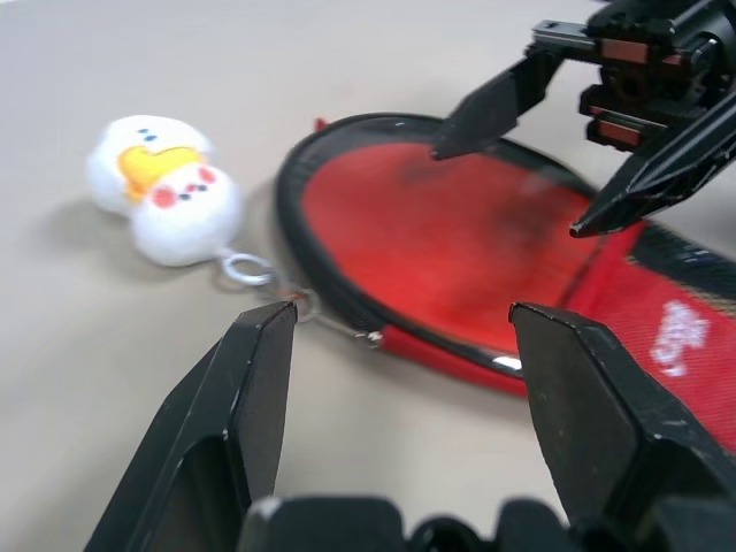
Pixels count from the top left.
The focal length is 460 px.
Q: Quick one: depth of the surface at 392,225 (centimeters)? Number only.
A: 20.4
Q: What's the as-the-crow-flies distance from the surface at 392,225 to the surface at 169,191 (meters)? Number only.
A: 0.093
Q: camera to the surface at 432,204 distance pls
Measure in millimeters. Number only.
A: 221
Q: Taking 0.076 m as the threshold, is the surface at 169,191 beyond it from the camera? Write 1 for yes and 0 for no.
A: 1
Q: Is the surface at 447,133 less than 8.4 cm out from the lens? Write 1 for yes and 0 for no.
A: 0
